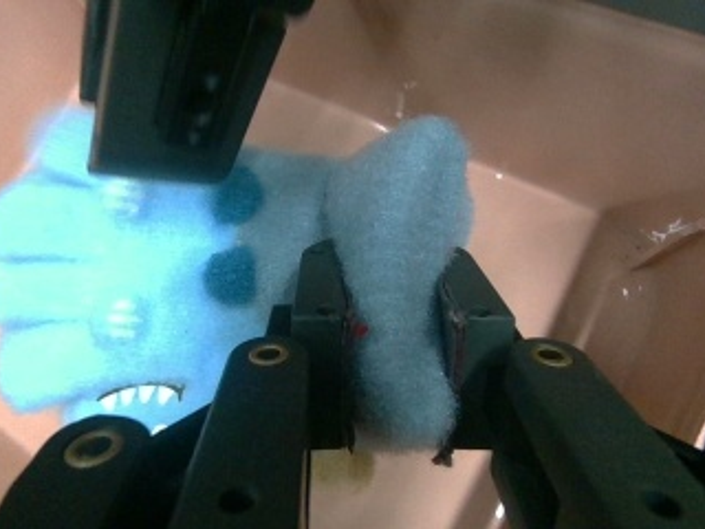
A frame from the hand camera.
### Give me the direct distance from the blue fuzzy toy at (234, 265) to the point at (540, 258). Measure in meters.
0.105

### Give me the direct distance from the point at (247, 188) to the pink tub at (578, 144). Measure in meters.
0.091

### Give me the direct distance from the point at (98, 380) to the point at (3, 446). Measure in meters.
0.116

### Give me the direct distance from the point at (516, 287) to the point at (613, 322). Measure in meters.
0.030

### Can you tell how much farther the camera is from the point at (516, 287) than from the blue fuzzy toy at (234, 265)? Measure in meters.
0.061

